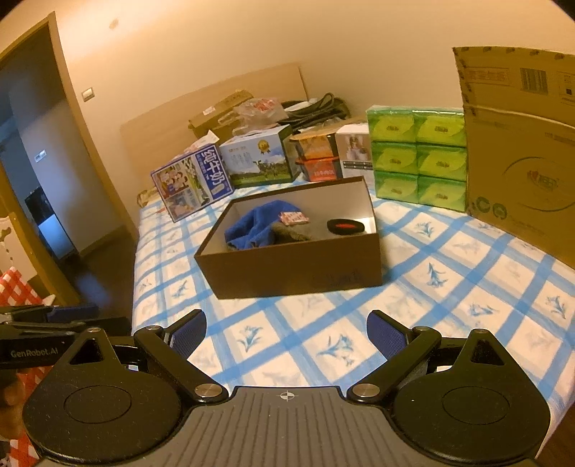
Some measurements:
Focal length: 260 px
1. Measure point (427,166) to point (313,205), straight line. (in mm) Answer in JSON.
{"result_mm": 308}
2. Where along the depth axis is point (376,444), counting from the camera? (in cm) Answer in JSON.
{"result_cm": 4.0}
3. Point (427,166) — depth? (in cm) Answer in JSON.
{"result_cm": 58.0}
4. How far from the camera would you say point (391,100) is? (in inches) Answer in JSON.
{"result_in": 46.7}
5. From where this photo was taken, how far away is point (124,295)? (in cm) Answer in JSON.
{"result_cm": 173.6}
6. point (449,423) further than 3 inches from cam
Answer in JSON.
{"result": false}
